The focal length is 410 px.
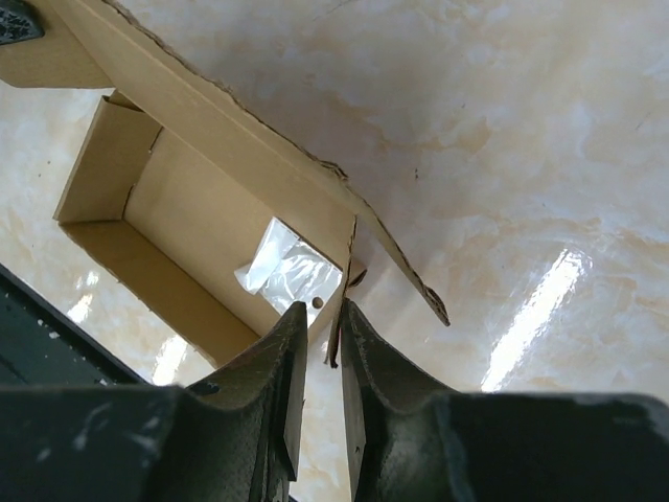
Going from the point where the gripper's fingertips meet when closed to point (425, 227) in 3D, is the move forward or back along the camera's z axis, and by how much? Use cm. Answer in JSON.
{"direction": "forward", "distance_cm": 9.7}

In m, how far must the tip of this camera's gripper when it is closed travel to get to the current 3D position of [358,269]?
0.114

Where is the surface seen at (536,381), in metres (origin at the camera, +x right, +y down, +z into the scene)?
(0.118, 0.074, 0.236)

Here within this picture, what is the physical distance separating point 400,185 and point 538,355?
0.416ft

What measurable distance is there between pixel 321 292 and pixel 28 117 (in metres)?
0.289

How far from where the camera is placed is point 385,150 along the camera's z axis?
0.812ft

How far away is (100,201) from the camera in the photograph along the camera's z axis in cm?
28.8

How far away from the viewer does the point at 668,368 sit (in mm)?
215

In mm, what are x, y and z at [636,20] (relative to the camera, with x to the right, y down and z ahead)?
(149, -116, 201)

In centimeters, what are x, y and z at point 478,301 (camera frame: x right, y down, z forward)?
(8.5, 2.8, 24.1)

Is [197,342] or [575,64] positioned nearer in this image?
[575,64]

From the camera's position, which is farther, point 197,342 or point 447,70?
point 197,342

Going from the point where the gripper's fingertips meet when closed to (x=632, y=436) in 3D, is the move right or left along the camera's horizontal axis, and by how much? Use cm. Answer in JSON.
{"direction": "right", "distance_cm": 2.7}

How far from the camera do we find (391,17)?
0.777 ft

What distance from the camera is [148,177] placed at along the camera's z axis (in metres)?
0.302

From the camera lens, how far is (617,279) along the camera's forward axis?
0.713 ft

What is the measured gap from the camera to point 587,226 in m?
0.219

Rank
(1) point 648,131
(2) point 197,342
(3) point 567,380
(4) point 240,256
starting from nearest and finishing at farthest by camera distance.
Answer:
(1) point 648,131, (3) point 567,380, (2) point 197,342, (4) point 240,256

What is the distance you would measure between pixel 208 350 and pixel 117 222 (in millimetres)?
130

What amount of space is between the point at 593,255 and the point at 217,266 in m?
0.236

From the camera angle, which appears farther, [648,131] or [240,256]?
[240,256]

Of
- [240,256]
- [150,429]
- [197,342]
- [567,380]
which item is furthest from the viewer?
[240,256]

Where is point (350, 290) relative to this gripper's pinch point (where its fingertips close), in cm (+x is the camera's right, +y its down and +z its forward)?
(1.4, 0.3, 11.7)

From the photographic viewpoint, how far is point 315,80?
256 millimetres

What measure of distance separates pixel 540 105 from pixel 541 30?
38 millimetres

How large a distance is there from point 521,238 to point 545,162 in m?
0.043

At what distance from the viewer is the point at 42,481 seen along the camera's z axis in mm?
29
